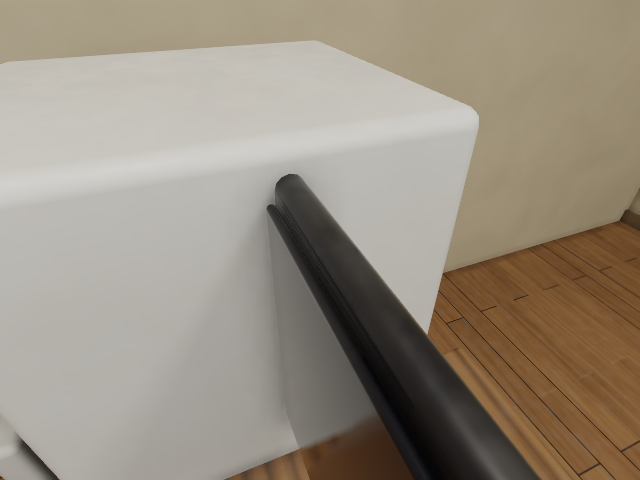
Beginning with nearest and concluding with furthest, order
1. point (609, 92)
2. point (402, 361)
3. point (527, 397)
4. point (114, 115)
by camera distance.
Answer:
1. point (402, 361)
2. point (114, 115)
3. point (527, 397)
4. point (609, 92)

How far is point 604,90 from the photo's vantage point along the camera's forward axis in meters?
1.75

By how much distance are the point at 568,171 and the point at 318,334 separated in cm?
220.1

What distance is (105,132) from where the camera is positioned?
0.32m

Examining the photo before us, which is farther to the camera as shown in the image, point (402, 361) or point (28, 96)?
point (28, 96)

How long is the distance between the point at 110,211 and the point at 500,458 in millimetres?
281

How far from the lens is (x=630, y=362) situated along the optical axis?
1604 millimetres

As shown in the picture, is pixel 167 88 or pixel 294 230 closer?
pixel 294 230

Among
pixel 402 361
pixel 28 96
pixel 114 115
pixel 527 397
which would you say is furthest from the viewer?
pixel 527 397

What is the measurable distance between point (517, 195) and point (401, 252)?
1.77m

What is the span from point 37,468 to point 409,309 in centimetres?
47.5

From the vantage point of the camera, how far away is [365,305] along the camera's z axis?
0.20m

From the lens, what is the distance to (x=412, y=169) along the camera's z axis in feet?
1.21

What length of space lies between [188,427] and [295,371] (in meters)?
0.19

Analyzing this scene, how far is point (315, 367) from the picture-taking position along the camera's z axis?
0.923 ft

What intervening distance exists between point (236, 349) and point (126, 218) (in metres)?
0.19

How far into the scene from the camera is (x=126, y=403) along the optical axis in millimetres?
398

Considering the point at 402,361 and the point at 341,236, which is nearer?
the point at 402,361

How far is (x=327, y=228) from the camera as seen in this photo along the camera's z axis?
0.26 metres

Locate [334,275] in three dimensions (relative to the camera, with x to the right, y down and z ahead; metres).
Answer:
(0.009, 0.021, 0.229)

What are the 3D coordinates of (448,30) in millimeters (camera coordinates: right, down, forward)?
(436, -711, 1299)

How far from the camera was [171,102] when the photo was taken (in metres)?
0.38

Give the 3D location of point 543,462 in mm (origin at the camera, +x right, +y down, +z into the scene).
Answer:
(338, 337, 579)
